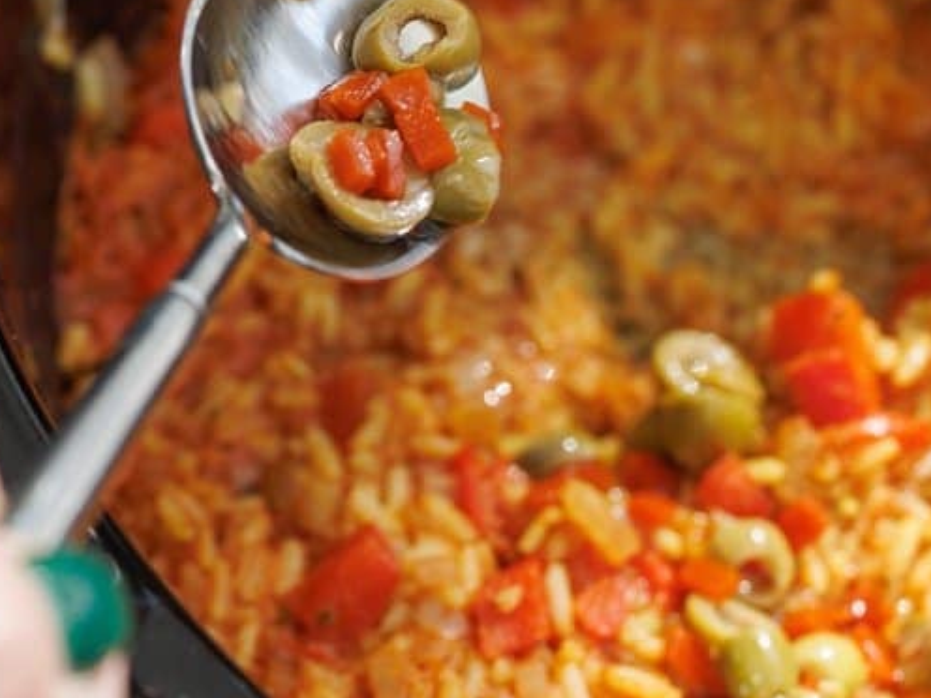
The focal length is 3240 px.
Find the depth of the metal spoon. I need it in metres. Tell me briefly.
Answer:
Maybe 0.415 metres.
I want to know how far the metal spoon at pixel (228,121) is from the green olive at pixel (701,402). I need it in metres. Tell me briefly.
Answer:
Close to 0.092 metres.
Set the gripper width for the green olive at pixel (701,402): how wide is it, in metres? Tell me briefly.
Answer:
About 0.015 metres across.
